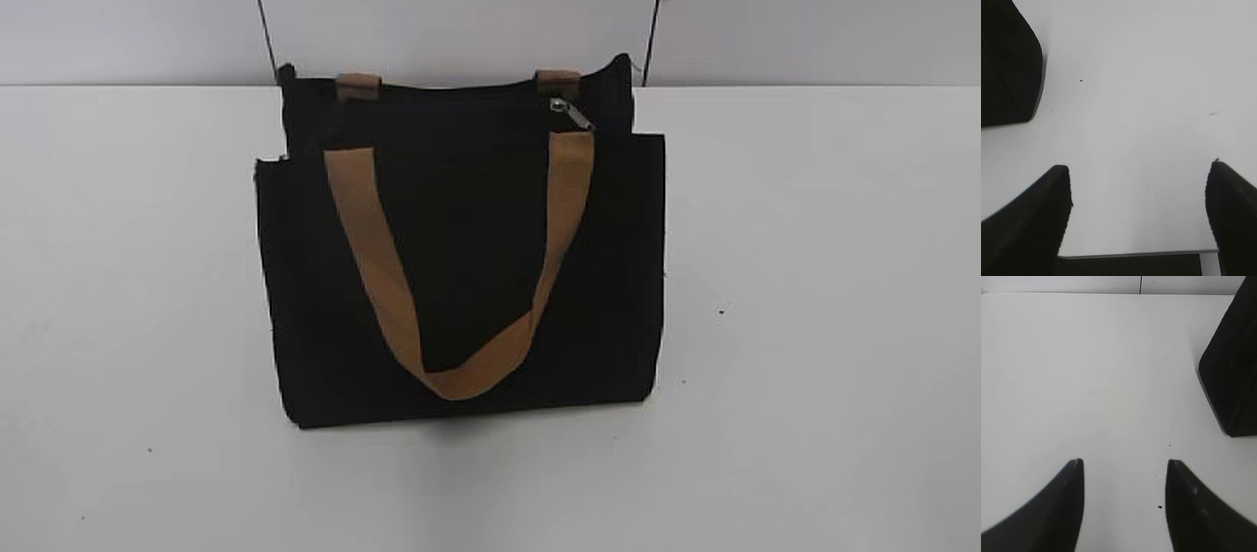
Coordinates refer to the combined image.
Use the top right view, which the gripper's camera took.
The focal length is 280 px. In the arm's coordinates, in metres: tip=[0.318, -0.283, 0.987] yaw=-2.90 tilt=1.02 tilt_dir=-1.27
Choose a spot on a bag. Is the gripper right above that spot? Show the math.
Bag: pixel (993, 62)
Spot straight below the gripper: (1154, 267)
Error right in the picture ≈ -0.185 m
Error up in the picture ≈ 0.218 m
Picture right, in the arm's axes = (cos(yaw), sin(yaw)) = (cos(-2.90), sin(-2.90)) = (-0.971, -0.239)
Picture up, in the arm's axes = (-sin(yaw), cos(yaw)) = (0.239, -0.971)
Move = error right × picture right + error up × picture up = -0.185 × (-0.971, -0.239) + 0.218 × (0.239, -0.971) = (0.232, -0.167) m
New position = tip + move = (0.318, -0.283) + (0.232, -0.167) = (0.550, -0.450) m
Distance to move = √(0.232² + (-0.167)²) = 0.286 m
Lined up (within 0.02 m)? 0.286 ≥ 0.02, so no
